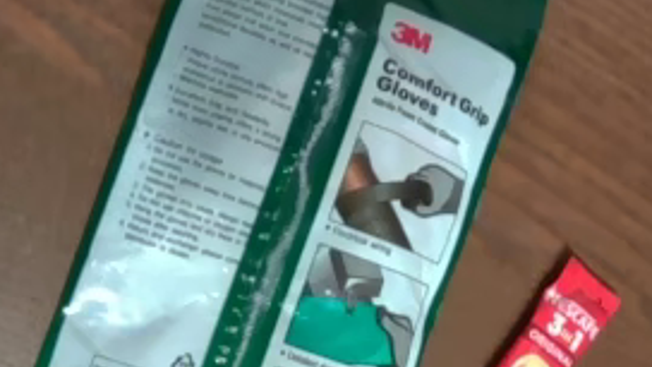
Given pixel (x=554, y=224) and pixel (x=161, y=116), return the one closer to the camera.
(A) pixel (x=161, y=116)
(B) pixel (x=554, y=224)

(A) pixel (x=161, y=116)

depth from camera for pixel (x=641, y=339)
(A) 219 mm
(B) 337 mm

(B) 337 mm

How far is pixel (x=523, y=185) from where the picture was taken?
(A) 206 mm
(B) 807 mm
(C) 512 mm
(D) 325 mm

(D) 325 mm

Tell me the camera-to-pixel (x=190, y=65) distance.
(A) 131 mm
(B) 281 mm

(B) 281 mm

